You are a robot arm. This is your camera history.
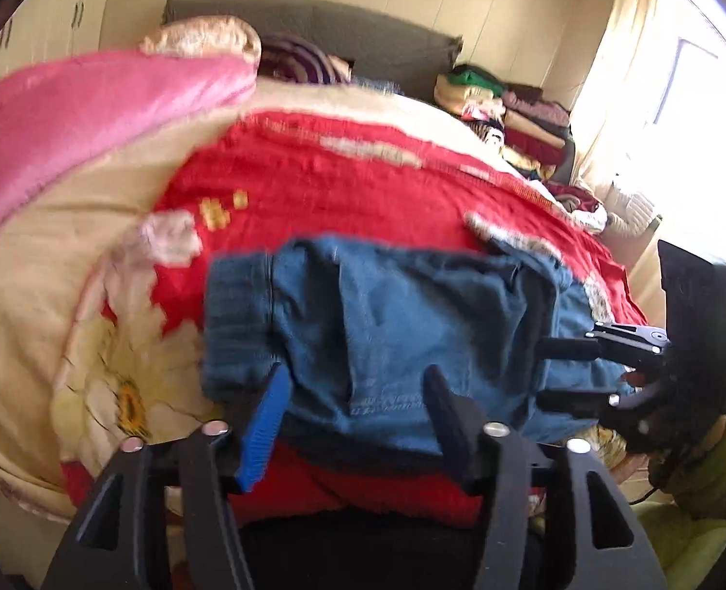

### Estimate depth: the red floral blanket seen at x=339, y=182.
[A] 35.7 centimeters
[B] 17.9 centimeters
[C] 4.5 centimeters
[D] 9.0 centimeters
A

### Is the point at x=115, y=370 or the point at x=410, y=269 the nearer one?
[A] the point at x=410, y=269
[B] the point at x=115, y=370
B

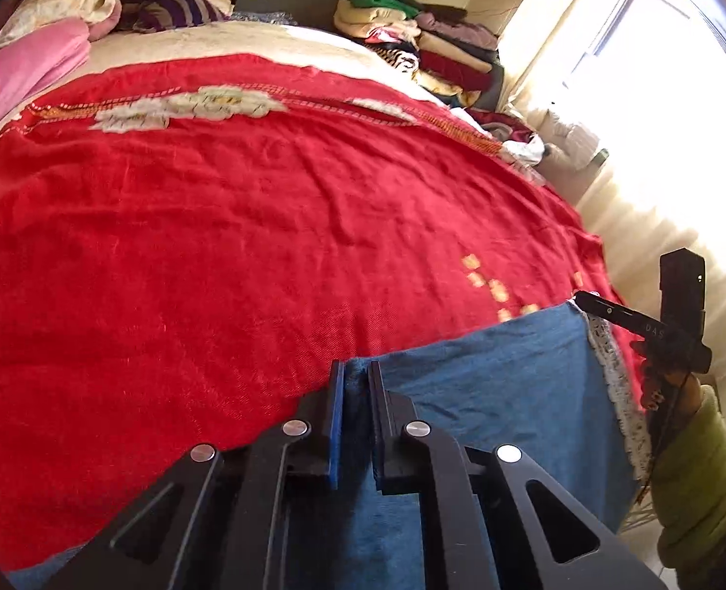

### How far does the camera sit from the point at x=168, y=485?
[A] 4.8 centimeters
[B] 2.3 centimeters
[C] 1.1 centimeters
A

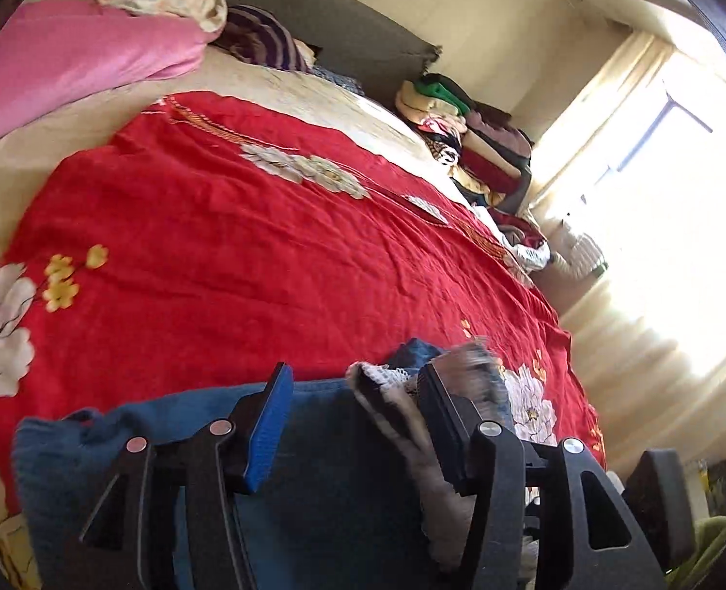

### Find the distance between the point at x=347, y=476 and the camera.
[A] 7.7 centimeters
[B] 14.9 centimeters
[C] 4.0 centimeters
B

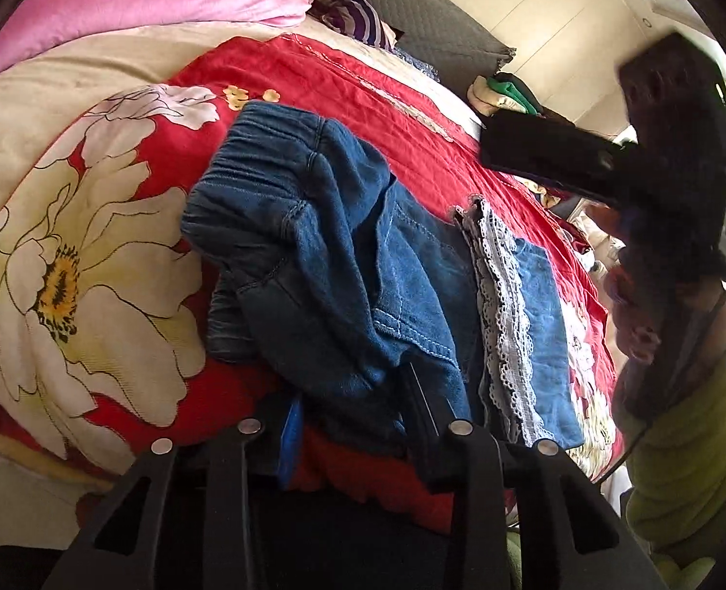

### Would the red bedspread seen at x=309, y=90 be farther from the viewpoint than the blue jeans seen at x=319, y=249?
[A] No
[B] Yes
B

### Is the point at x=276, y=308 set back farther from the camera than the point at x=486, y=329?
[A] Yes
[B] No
B

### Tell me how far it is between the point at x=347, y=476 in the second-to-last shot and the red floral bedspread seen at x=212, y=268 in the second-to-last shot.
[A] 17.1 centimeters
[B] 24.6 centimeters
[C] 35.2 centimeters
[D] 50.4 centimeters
A

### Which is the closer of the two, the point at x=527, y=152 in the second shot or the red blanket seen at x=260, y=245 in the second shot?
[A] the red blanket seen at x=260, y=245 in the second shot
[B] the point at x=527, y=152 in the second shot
A

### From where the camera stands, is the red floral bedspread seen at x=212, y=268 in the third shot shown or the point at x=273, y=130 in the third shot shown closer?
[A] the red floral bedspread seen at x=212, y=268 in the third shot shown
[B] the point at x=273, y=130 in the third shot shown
A

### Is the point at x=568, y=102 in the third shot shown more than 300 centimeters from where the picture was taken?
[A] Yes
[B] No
B

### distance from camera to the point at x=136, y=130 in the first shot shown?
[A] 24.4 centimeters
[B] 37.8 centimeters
B

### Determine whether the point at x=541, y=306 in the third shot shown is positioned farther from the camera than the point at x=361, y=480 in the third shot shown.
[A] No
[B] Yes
B

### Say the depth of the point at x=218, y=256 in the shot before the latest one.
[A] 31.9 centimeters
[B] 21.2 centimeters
B

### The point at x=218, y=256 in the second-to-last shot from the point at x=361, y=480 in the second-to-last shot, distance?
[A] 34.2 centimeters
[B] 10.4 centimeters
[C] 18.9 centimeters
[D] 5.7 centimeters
C

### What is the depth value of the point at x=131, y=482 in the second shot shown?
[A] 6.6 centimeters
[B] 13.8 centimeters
A

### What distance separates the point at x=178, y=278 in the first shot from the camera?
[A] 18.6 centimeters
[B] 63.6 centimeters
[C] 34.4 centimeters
A

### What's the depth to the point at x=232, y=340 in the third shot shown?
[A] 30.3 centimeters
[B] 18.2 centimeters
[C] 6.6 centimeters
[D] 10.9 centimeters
B

